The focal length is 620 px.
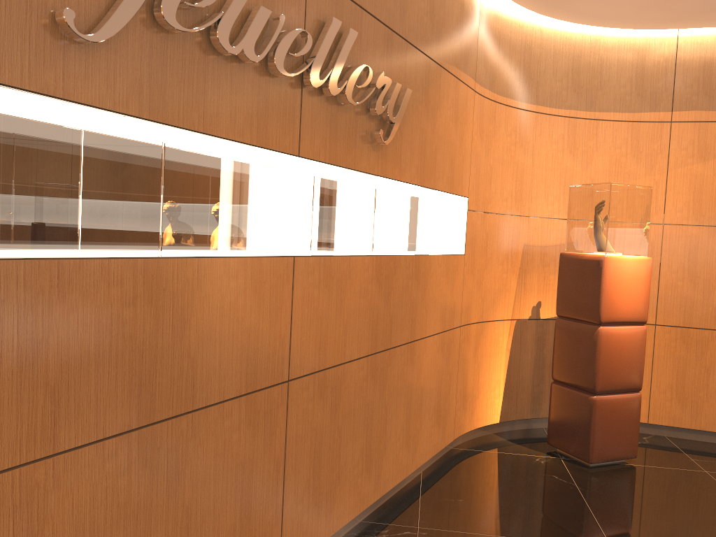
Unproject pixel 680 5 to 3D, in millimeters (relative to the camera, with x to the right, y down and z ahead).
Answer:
(2319, -1887, 4457)

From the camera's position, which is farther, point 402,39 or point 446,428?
point 446,428

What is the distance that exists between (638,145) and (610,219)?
4.00 feet

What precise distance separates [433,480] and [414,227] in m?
1.66

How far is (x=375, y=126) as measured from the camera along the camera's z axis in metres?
3.07

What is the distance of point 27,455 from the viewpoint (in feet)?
5.09

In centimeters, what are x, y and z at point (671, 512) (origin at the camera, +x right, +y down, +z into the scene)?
(186, 145, 368)

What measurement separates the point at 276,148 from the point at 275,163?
0.18ft

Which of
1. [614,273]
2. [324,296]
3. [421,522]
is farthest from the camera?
[614,273]

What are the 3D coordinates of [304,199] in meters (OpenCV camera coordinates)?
(-0.22, -0.29, 2.57)

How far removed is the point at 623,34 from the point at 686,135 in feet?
3.20

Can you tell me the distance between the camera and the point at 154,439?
1.92 m

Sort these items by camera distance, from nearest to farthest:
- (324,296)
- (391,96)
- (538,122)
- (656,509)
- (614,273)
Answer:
1. (324,296)
2. (391,96)
3. (656,509)
4. (614,273)
5. (538,122)

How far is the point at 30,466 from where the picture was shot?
156cm

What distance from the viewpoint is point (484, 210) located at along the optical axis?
4.64 m

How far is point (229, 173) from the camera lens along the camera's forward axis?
2.15m

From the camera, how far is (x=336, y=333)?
9.43ft

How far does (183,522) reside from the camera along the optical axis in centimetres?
207

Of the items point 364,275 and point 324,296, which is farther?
point 364,275

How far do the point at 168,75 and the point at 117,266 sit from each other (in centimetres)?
60

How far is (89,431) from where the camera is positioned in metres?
1.71

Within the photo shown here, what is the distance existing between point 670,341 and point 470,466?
2121 mm

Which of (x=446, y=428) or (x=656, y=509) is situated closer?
(x=656, y=509)
